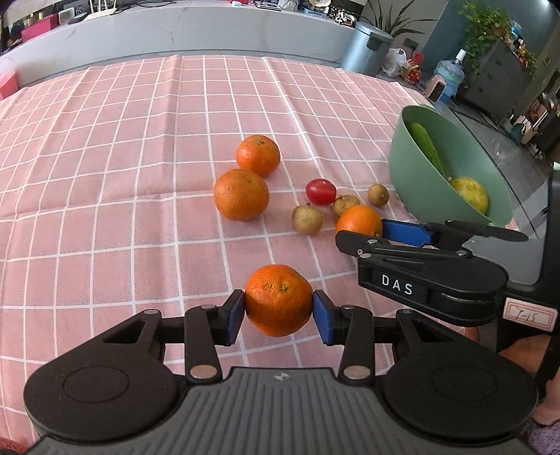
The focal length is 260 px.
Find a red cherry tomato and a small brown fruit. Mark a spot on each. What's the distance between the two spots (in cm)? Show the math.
Red cherry tomato: at (319, 190), depth ≈ 23.8 cm
Small brown fruit: at (378, 195), depth ≈ 25.8 cm
Difference in the image plane ≈ 6.6 cm
Depth difference = 25.8 - 23.8 = 2.0 cm
Total distance = sqrt(difference in the image plane^2 + depth difference^2) = sqrt(6.6^2 + 2.0^2) = 6.9 cm
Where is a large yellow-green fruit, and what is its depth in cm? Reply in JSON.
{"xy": [467, 187], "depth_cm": 26.0}
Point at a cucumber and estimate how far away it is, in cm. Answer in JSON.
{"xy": [419, 133], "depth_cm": 28.0}
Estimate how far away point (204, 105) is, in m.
0.299
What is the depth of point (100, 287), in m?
0.163
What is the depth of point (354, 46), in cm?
117.9
